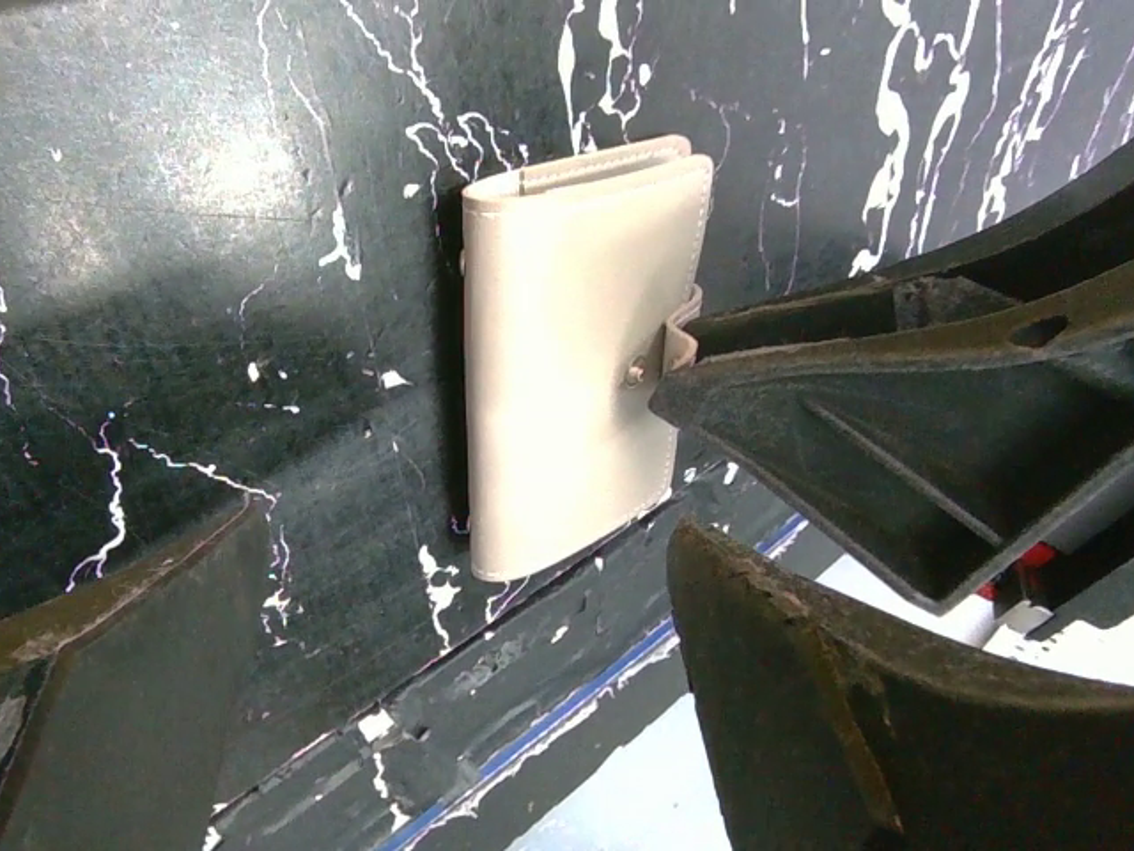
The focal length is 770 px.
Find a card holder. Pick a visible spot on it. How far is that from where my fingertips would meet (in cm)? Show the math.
Where the fingertips would meet: at (461, 524), depth: about 14.9 cm
Card holder: at (583, 226), depth: about 17.2 cm
Forward = object depth - fingertip depth = 17.2 - 14.9 = 2.3 cm
Right of the fingertips: about 2.7 cm
Down from the fingertips: about -6.4 cm
Distance = sqrt(forward^2 + right^2 + down^2) = sqrt(2.3^2 + 2.7^2 + (-6.4)^2) = 7.3 cm
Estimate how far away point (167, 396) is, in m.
0.148
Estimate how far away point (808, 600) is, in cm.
9.8
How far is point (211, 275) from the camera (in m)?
0.144
